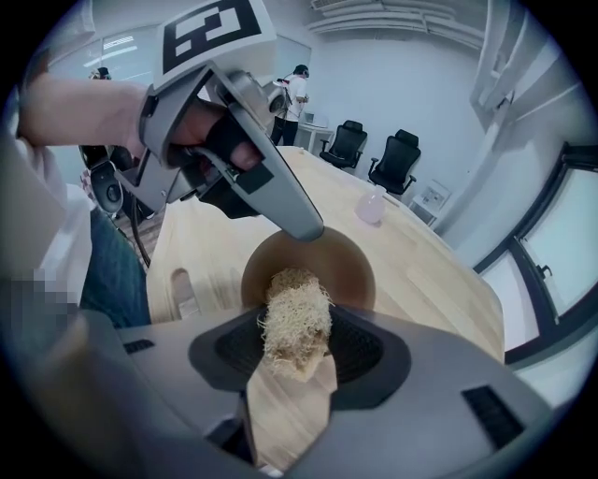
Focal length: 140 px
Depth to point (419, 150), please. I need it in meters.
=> about 1.435 meters
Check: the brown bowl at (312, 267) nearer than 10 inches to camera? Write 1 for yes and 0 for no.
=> 1
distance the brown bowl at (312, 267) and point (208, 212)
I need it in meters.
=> about 0.298 meters
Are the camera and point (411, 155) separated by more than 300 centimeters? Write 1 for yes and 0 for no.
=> 0
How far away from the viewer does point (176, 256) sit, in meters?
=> about 0.206 meters
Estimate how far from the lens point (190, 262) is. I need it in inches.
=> about 8.1 inches
